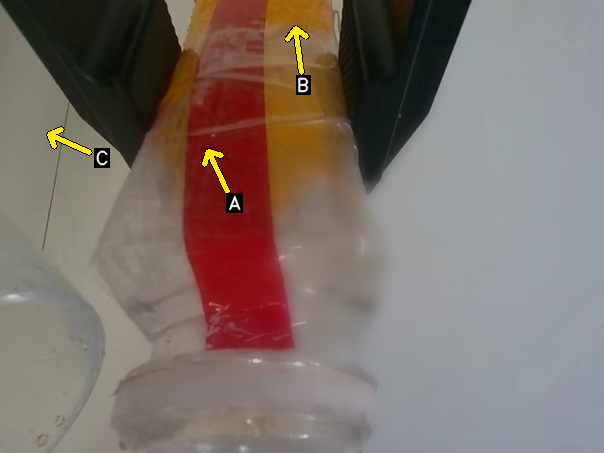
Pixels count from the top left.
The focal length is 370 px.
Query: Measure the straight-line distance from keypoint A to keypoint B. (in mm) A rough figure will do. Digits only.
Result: 32
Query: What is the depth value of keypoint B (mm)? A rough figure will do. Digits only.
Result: 72
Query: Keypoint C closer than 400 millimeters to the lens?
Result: yes
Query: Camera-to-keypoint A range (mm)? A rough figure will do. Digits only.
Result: 60
